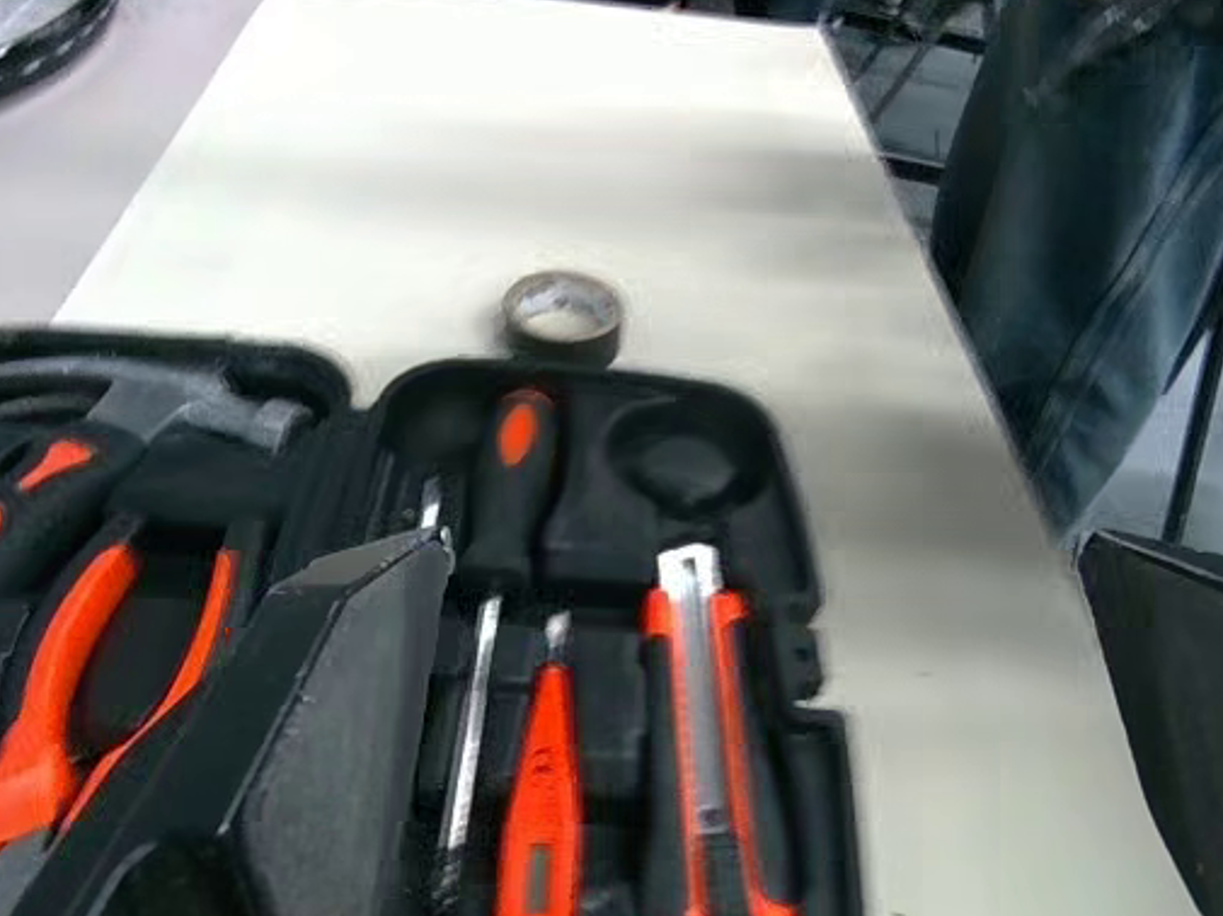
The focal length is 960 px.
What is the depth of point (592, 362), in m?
0.383
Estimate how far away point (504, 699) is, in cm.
25.2
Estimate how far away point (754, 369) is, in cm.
40.0
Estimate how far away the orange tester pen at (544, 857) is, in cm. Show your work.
Actual span ≈ 1.8 cm
Endpoints: (502, 854), (582, 860)
Span in pixels = √((582 - 502)² + (860 - 854)²) = 80 px
Distance from the camera = focal length × actual span / span in pixels = 960 × 1.8 / 80 = 21.6 cm
